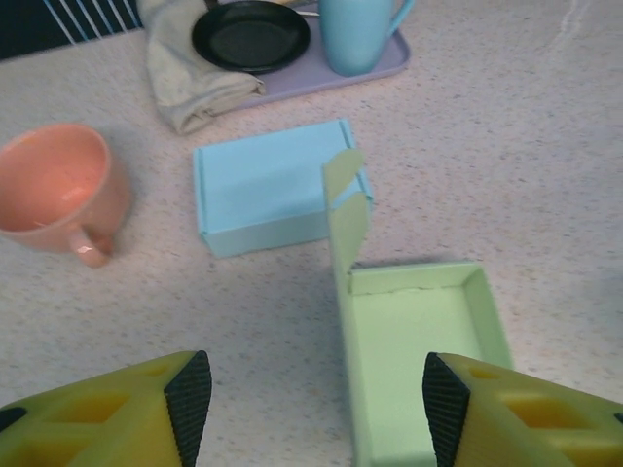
end effector advance needed to reach the blue box at x=258, y=184 = 25.9 centimetres
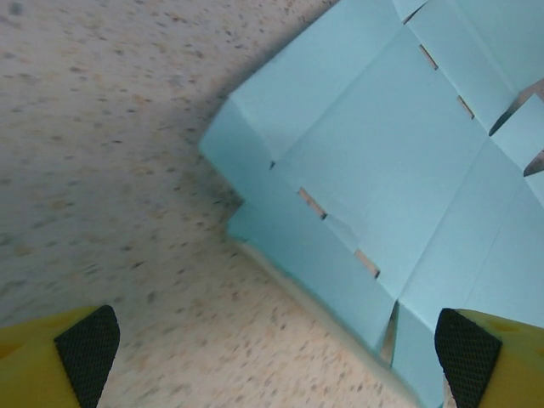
end effector advance needed to reach the paper box at x=365, y=122 = 12.7 centimetres
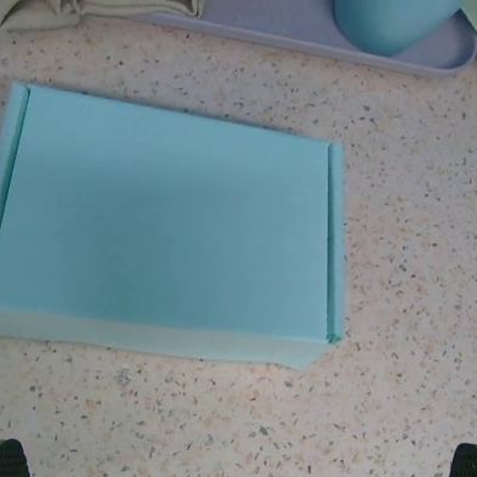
end effector advance needed to reach the light-blue paper box at x=143, y=229 = 12.3 centimetres
